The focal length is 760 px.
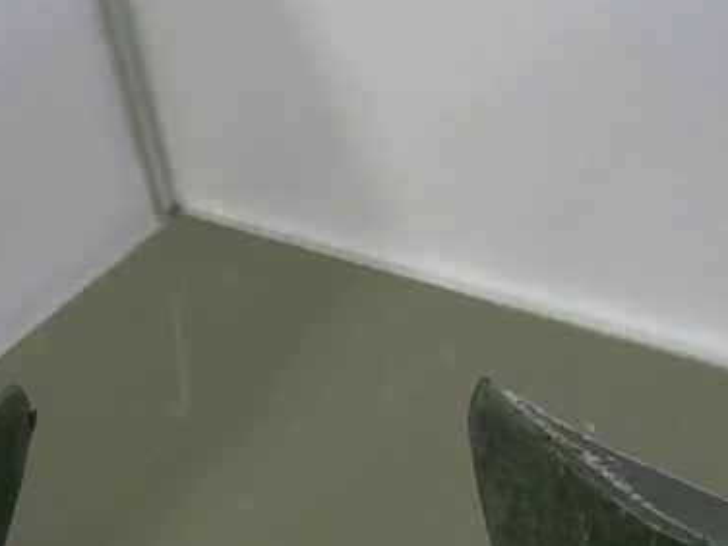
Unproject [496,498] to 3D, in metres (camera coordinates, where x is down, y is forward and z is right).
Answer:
(0.039, 0.135, 0.023)

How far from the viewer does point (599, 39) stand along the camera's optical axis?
2.096ft

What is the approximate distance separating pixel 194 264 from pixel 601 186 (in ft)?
1.487

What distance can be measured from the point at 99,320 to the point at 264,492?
31.5 centimetres

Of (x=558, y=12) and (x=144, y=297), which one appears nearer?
(x=558, y=12)

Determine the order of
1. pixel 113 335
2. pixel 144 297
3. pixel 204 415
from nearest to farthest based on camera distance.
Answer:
1. pixel 204 415
2. pixel 113 335
3. pixel 144 297

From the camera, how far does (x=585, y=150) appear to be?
27.42 inches

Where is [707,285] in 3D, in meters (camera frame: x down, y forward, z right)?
(0.012, 0.713, 0.302)

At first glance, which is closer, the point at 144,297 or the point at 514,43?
the point at 514,43

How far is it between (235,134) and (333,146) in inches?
5.43

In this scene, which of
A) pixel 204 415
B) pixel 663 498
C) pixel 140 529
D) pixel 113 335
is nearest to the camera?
pixel 663 498

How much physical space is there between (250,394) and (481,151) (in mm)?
319

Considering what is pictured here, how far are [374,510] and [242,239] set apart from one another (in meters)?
0.428

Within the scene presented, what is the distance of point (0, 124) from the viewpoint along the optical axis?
765 mm

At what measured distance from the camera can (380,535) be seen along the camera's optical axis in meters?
0.580

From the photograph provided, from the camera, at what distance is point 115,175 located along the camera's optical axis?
3.044 feet

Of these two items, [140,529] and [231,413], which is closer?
[140,529]

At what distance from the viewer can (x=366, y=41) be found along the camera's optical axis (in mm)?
740

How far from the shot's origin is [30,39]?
2.533 ft

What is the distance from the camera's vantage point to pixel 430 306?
799 millimetres

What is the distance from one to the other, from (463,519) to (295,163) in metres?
0.451

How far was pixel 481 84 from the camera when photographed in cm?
70.8

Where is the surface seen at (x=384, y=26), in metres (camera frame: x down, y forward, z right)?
(-0.230, 0.721, 0.017)
